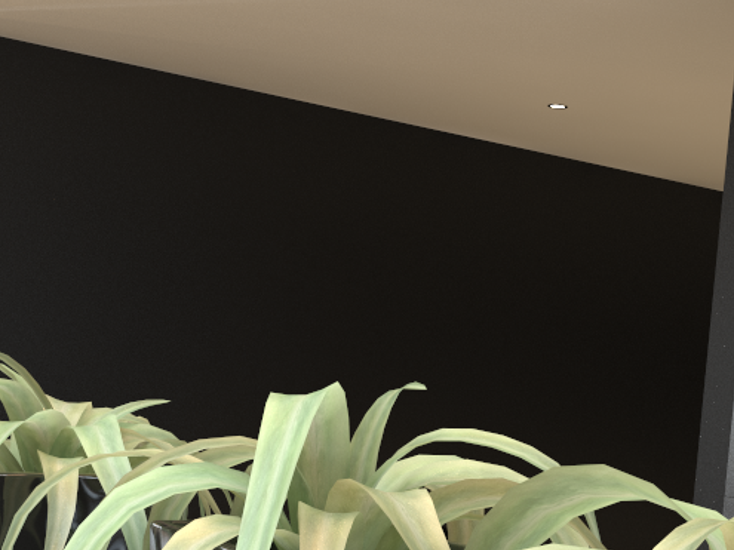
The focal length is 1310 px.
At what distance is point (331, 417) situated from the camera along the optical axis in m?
0.70

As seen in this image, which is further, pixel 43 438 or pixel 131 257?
pixel 131 257

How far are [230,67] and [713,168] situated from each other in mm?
3183

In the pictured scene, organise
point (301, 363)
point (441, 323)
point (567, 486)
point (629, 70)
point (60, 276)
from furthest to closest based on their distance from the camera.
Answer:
point (441, 323) > point (301, 363) > point (60, 276) > point (629, 70) > point (567, 486)

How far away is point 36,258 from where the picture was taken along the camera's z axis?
6693 millimetres

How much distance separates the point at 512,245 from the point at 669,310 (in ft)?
4.56

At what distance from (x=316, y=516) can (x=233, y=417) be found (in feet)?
21.7

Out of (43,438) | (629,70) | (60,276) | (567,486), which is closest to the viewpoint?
(567,486)

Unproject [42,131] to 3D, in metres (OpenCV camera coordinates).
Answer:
(-1.55, -0.67, 6.74)

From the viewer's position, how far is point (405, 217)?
7779 mm

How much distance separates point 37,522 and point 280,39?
531cm

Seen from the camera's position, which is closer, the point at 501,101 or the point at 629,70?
the point at 629,70

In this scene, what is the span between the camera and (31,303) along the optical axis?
667cm

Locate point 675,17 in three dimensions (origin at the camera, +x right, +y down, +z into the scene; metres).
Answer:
(1.18, -0.97, 5.15)

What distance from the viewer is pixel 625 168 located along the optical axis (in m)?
8.59

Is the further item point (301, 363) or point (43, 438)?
point (301, 363)

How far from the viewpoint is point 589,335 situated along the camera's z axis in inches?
334

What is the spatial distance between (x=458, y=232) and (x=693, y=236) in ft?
6.36

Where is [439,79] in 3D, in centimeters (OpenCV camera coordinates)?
(36, -93, 661)

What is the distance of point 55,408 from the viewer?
1091 mm

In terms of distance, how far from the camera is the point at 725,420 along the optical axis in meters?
4.17

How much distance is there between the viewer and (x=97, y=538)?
0.69 metres

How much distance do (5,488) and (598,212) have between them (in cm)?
777
